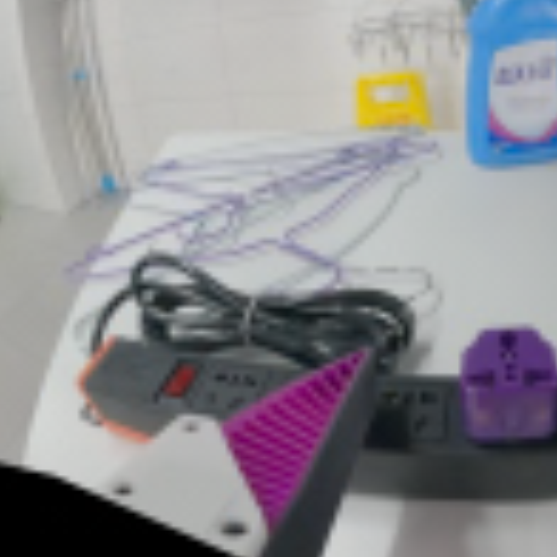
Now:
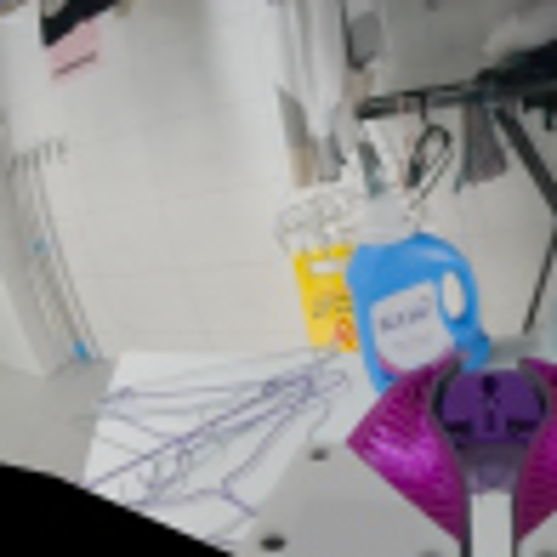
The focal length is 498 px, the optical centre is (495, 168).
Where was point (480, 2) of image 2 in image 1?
out of view
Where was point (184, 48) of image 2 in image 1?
out of view
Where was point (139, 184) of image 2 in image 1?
[198, 7]
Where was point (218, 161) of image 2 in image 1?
out of view
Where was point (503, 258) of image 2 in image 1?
out of view
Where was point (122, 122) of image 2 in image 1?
out of view
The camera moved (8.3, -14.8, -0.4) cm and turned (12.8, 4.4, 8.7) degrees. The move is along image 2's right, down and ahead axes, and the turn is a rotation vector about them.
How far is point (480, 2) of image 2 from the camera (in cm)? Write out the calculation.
In image 1: out of view, so can't triangulate
Depth by eye ≈ 159.9 cm
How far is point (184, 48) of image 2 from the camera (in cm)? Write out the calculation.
In image 1: out of view, so can't triangulate
Depth by eye ≈ 156.8 cm
